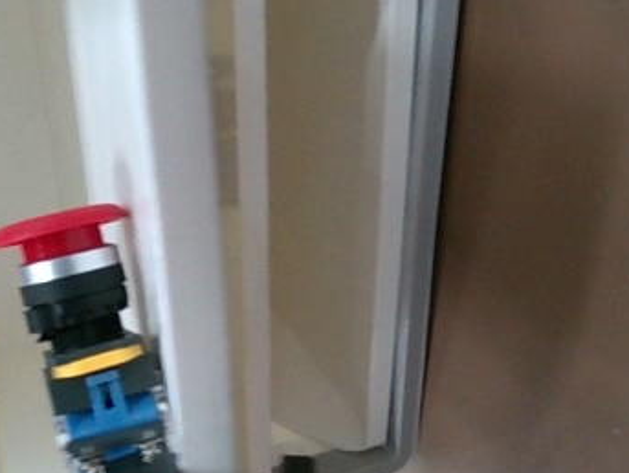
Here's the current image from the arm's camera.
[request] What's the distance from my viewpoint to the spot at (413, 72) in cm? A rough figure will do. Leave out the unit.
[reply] 30
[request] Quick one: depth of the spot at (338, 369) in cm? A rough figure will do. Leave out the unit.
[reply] 38
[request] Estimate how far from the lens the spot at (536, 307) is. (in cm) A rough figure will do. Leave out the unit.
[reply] 28
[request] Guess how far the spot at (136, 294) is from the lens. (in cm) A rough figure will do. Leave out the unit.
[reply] 20
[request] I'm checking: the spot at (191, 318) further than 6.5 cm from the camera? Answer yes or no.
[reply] yes
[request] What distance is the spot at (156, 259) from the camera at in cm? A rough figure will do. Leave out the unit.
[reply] 13
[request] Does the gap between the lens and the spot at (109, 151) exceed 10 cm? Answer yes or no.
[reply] yes
